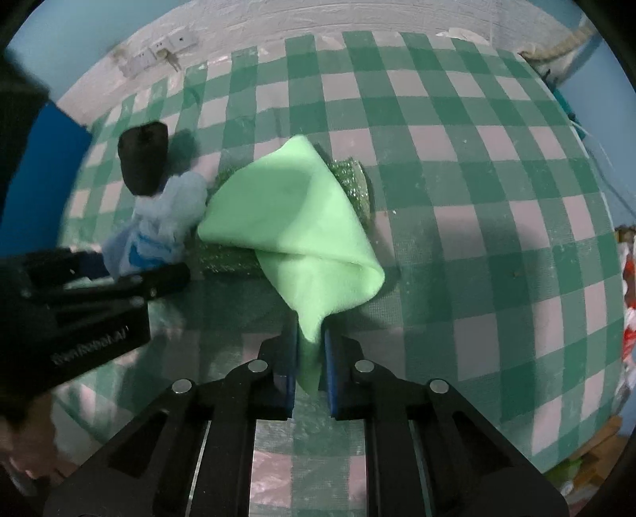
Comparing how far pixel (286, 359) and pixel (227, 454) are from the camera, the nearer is pixel (227, 454).
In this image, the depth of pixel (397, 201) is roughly 14.4 centimetres.
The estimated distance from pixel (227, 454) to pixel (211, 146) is 20.9 centimetres.
